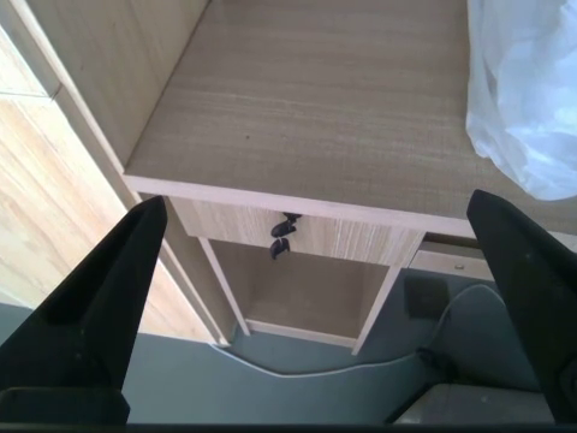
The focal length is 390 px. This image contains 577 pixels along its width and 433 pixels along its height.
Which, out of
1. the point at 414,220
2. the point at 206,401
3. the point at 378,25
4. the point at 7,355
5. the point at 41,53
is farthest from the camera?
the point at 206,401

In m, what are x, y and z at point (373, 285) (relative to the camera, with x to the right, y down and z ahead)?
(0.162, 0.133, 0.747)

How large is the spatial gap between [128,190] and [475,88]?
0.395 meters

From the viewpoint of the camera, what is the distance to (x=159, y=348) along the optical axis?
40.64 inches

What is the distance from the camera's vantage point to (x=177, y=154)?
421 mm

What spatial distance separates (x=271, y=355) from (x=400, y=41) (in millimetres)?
798

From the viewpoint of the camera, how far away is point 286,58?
0.503 m

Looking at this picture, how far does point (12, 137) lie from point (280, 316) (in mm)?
704

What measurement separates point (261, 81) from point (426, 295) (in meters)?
0.827

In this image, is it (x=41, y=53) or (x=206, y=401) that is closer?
(x=41, y=53)

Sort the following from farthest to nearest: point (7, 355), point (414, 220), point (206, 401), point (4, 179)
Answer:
1. point (206, 401)
2. point (4, 179)
3. point (414, 220)
4. point (7, 355)

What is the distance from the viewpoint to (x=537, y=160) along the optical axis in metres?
0.338

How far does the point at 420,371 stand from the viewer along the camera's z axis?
0.984 metres

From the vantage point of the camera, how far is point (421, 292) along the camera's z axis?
3.573ft

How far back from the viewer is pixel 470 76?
17.57 inches

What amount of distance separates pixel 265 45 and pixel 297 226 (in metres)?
0.250

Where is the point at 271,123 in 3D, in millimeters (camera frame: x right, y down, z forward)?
(-20, -105, 443)

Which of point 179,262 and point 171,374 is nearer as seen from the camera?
point 179,262

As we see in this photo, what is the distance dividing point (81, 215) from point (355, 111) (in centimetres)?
35.1

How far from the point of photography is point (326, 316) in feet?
3.074

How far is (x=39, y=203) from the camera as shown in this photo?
0.455 m

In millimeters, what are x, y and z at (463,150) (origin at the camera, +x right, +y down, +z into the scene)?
(185, -69, 417)

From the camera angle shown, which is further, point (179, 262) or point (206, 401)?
point (206, 401)
